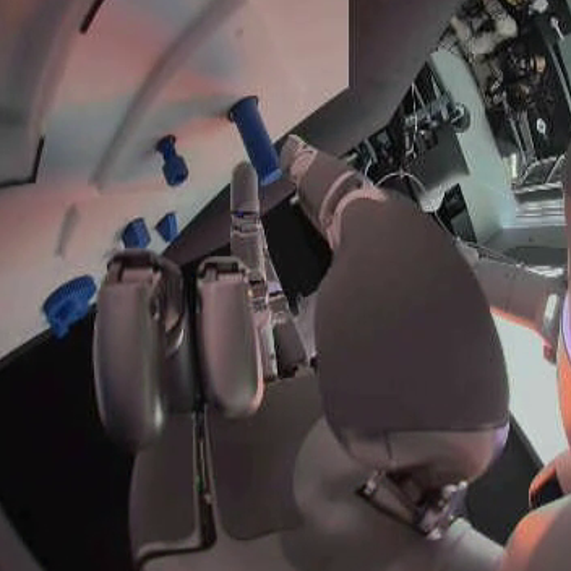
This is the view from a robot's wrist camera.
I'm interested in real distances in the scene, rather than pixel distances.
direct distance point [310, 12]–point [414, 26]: 13.2 cm
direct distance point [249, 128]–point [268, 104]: 4.1 cm
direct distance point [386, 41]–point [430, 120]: 144.7 cm
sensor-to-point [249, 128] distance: 11.0 cm
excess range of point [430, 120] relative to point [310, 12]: 97.9 cm
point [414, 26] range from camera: 11.3 cm
